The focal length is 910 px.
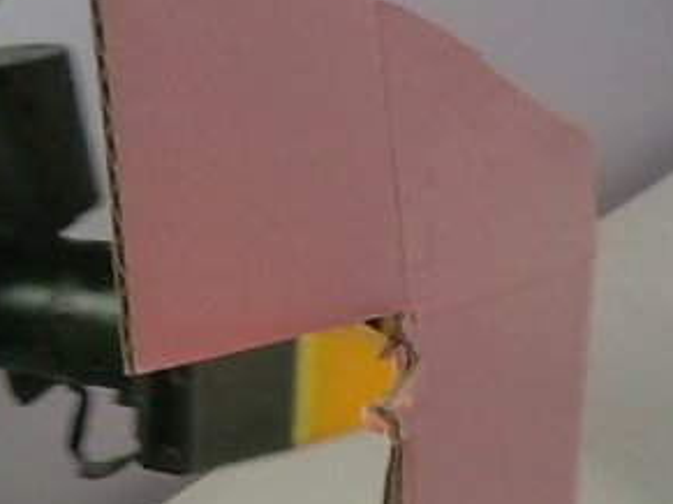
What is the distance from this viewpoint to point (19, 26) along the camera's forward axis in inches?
25.40

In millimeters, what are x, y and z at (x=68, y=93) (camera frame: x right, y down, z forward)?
(-99, -58, 345)

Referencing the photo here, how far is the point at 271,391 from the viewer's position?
0.817ft

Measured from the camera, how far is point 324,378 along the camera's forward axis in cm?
24.9

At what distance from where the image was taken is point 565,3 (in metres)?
0.768

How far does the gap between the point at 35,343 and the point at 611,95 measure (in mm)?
605

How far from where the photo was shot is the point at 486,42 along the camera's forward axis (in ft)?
2.485

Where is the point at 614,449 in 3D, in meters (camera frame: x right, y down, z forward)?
(0.166, 0.118, 0.525)

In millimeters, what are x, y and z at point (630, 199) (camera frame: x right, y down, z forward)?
(256, -45, 781)

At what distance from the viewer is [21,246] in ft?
1.149

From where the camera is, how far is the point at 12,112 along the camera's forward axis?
0.331m

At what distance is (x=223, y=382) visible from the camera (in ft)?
0.817

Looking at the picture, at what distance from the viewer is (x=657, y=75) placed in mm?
810

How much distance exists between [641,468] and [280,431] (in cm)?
32.1

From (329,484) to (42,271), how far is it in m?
0.358
